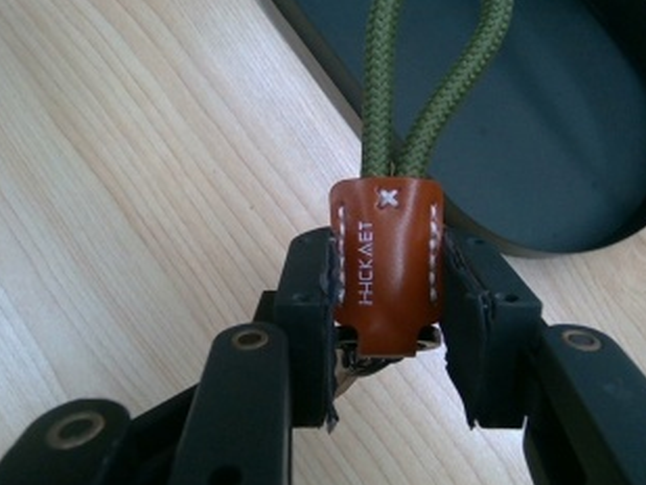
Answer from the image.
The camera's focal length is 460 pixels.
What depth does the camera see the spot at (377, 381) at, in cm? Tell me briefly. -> Estimated at 22.1 cm.
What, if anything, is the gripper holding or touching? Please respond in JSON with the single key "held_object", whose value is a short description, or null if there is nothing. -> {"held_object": "brown leather piece with white stitching, attached to a green braided cord"}
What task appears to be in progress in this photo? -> The gripper appears to be moving a leather-and-cord item either into or out of a dark tray.
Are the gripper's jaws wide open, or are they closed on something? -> The gripper's jaws are closed on an object.
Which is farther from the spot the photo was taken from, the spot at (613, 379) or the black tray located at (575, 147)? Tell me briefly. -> The farther one is the black tray located at (575, 147).
